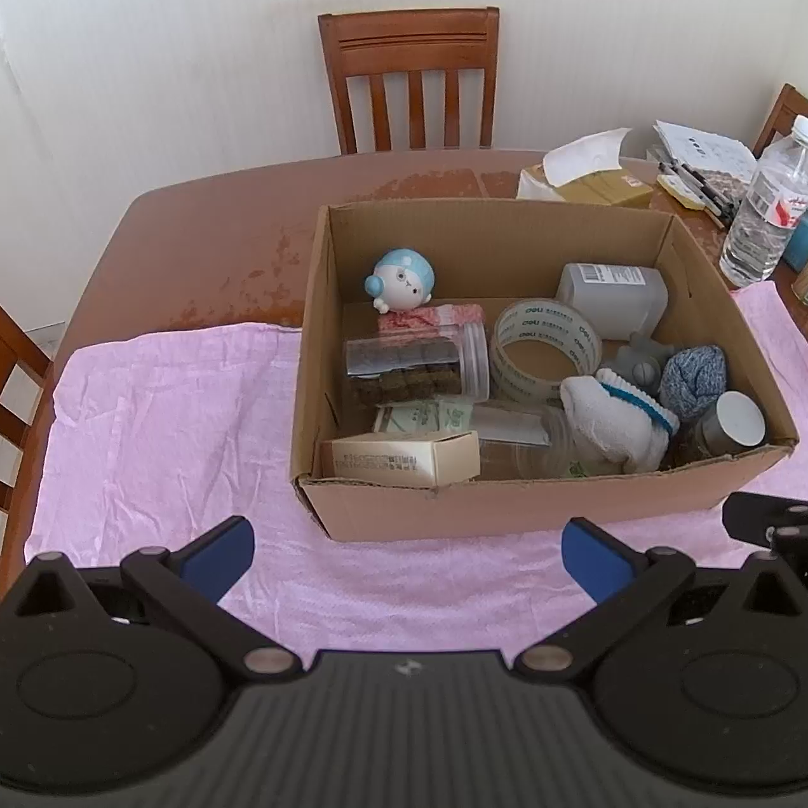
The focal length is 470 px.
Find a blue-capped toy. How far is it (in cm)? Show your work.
Location: (401, 284)
Opposite edges: (371, 295), (430, 265)
Apparent size = √((430 − 371)² + (295 − 265)²) = 66 px
Actual size ≈ 5.0 cm
Depth = focal length × actual size ÷ apparent size = 470 × 5.0 ÷ 66 = 35.6 cm
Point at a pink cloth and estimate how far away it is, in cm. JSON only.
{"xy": [171, 427], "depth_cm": 34.4}
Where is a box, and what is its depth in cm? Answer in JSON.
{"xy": [496, 253], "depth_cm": 36.2}
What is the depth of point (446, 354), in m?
0.295
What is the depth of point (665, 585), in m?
0.077
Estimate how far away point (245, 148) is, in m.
1.006
